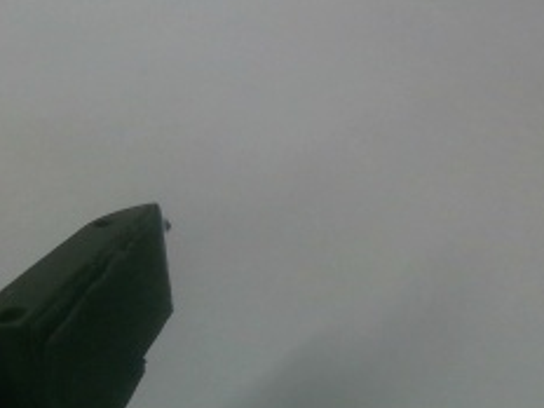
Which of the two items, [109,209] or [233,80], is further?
[233,80]

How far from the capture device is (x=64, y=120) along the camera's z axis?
8.28 inches

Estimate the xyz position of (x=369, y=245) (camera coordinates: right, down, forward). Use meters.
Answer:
(0.033, 0.014, 0.167)

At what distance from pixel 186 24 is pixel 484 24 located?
0.159 m

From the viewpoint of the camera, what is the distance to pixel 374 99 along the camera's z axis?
0.220 metres

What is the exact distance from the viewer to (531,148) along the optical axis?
198 mm

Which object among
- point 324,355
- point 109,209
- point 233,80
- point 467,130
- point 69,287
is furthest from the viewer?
point 233,80

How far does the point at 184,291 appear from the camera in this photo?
0.157 meters

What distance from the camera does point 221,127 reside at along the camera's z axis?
0.207 metres

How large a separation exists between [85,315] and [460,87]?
0.661 ft

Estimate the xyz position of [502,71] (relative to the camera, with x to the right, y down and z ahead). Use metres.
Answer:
(0.113, -0.065, 0.236)

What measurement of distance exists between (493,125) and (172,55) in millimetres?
149

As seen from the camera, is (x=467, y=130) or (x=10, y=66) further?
(x=10, y=66)

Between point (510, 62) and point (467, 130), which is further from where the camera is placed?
point (510, 62)

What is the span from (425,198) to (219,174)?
7.6 cm

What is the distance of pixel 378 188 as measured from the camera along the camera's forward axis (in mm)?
184

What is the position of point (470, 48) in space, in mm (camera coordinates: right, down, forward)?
(102, -81, 249)

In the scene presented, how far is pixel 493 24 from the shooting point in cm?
26.6

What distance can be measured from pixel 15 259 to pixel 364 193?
11.3cm

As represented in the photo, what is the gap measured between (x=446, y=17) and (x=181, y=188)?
0.597 ft

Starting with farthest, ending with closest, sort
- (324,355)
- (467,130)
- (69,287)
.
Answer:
1. (467,130)
2. (324,355)
3. (69,287)

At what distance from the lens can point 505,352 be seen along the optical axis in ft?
0.458

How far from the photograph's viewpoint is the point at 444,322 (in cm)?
14.7
